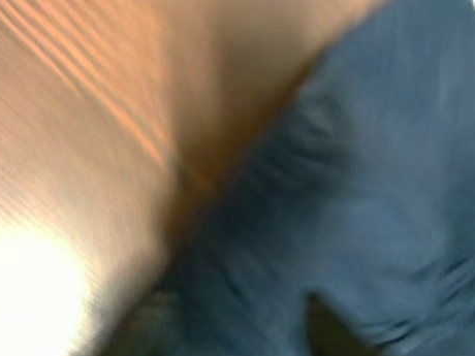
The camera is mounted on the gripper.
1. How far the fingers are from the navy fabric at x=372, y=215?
about 23.3 centimetres
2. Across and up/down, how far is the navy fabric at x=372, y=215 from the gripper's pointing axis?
right 12.0 centimetres, down 8.0 centimetres
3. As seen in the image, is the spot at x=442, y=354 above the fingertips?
no
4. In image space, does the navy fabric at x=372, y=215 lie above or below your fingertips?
above
